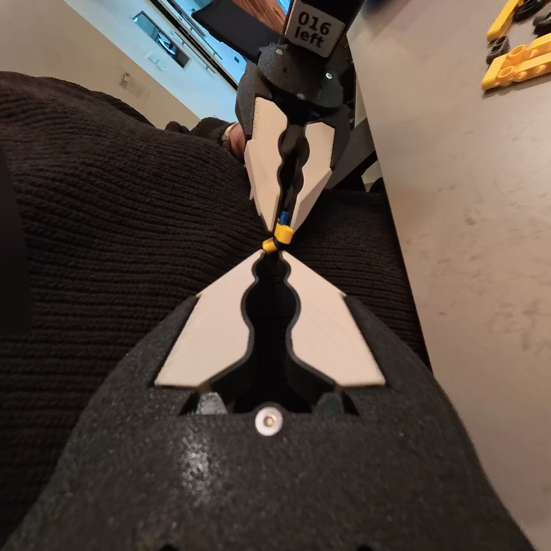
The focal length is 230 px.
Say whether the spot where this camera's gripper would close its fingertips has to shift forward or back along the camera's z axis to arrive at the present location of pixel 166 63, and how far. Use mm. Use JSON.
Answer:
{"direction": "forward", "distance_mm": 3303}

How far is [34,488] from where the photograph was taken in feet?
0.290

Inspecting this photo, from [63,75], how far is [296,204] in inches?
186.17

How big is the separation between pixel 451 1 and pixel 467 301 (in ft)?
1.044

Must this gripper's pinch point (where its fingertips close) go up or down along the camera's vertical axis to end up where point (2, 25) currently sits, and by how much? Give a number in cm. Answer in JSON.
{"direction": "up", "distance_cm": 287.0}

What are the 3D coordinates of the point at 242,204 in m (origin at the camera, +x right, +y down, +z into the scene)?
(-0.025, -0.054, 0.174)

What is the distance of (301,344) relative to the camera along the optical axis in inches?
2.97

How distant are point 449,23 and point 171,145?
0.289m

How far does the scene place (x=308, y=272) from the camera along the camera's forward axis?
0.111 metres

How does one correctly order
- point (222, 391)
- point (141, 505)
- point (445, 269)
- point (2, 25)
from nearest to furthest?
point (141, 505) → point (222, 391) → point (445, 269) → point (2, 25)

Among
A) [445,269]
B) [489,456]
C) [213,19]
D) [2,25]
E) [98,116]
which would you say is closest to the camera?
[489,456]

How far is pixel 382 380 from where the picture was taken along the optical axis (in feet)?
0.213

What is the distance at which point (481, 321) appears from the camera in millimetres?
116

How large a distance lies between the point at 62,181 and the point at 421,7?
0.409 metres

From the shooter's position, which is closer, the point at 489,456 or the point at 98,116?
the point at 489,456

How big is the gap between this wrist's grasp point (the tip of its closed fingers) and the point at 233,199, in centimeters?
5.6

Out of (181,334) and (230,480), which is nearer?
(230,480)

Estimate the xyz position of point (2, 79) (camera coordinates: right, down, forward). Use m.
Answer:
(-0.195, -0.140, 0.165)

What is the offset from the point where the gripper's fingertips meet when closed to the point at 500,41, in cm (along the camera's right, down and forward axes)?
(16.1, -15.3, 1.3)

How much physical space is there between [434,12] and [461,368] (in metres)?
0.357

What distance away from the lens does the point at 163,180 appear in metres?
0.151

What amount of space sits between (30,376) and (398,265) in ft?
0.679

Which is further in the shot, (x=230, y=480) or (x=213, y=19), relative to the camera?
(x=213, y=19)

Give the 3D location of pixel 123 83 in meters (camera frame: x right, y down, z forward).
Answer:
(-2.079, -2.638, 3.169)

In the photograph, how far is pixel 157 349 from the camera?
0.073 m

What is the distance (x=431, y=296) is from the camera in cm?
13.7

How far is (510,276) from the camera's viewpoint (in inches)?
4.51
